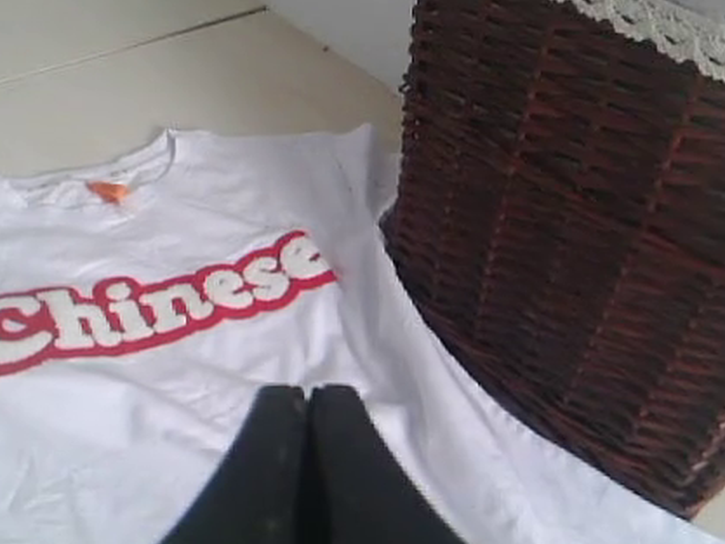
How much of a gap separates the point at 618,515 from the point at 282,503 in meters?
0.527

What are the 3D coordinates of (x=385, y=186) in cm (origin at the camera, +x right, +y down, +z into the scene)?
(2.1, -7.9, 78.8)

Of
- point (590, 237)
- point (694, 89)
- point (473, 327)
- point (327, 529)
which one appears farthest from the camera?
point (473, 327)

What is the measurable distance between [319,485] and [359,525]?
0.51 inches

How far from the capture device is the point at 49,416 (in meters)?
0.569

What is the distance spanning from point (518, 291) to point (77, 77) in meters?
0.545

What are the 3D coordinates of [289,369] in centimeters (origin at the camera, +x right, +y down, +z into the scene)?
(-5.3, 7.0, 62.2)

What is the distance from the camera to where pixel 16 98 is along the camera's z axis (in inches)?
33.08

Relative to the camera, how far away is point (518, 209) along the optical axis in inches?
21.63

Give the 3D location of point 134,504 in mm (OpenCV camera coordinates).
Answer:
(-140, 142, 530)

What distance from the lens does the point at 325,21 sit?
0.981 metres

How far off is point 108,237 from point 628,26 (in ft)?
1.496

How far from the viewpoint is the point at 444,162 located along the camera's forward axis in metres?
0.581

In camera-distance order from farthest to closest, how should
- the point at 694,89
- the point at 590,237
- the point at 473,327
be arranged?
the point at 473,327
the point at 590,237
the point at 694,89

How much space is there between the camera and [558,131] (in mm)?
493

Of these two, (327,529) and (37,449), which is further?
(37,449)

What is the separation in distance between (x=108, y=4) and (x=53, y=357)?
0.561m

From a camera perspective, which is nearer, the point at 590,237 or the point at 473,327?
the point at 590,237

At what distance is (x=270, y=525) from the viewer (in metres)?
0.082

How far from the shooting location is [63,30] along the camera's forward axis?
0.947m

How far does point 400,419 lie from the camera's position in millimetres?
600

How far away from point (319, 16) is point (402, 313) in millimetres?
477

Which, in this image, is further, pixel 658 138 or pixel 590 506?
pixel 590 506
